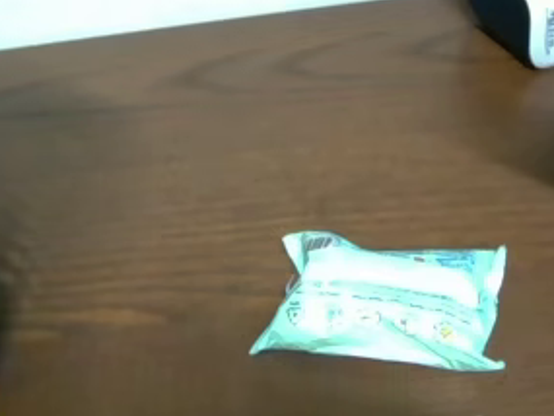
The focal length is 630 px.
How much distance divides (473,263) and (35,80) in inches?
15.84

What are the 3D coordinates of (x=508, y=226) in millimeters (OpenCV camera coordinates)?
(139, 11, 375)

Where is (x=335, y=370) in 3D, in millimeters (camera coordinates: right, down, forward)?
(30, 82, 316)

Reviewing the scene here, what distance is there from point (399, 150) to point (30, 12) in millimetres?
364

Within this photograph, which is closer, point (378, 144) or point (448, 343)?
point (448, 343)

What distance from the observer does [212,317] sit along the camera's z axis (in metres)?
0.347

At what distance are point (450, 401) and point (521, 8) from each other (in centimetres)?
30.4

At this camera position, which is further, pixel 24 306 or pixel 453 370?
pixel 24 306

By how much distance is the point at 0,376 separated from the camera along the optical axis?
1.091ft

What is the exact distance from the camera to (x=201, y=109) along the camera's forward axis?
49.4 centimetres

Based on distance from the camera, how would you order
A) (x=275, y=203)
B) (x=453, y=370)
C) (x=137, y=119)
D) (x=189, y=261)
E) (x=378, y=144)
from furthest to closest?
(x=137, y=119)
(x=378, y=144)
(x=275, y=203)
(x=189, y=261)
(x=453, y=370)

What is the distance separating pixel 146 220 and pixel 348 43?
9.79 inches

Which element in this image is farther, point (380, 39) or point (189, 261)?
point (380, 39)

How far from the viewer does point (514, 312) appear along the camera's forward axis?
1.084 feet

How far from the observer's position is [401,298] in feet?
1.048

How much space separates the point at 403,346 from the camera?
31.1 cm

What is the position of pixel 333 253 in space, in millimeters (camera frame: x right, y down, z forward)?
(30, 24, 336)

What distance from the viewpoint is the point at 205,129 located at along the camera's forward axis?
1.555 ft

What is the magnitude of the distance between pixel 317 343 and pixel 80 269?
0.516ft

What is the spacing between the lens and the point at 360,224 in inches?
15.29

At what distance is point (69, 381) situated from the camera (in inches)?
12.86

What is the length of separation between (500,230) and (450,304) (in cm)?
7.8

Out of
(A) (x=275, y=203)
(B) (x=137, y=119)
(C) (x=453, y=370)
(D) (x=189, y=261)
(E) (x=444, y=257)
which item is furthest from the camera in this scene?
(B) (x=137, y=119)
